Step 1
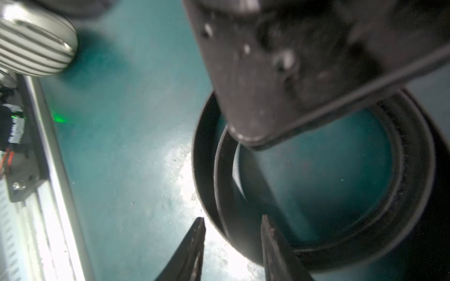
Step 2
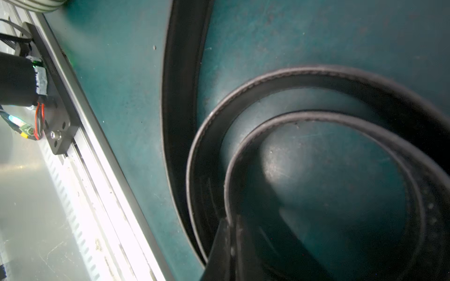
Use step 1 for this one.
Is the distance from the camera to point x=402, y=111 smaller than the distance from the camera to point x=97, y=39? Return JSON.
{"value": true}
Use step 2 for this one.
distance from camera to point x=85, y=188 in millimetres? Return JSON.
{"value_mm": 208}
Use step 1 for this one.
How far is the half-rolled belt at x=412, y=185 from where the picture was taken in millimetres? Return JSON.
{"value_mm": 107}
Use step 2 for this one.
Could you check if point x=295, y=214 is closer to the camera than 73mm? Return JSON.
{"value": false}
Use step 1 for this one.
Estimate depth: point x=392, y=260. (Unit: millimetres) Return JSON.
{"value_mm": 114}
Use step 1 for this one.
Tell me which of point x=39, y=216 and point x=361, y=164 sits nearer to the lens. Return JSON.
{"value": "point x=361, y=164"}
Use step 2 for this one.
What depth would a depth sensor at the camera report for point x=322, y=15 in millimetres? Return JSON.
{"value_mm": 89}
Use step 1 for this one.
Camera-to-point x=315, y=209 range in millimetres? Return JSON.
{"value_mm": 131}
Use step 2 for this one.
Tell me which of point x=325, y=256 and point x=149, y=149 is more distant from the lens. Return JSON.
{"value": "point x=149, y=149"}
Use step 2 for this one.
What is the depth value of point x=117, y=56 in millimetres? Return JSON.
{"value_mm": 172}
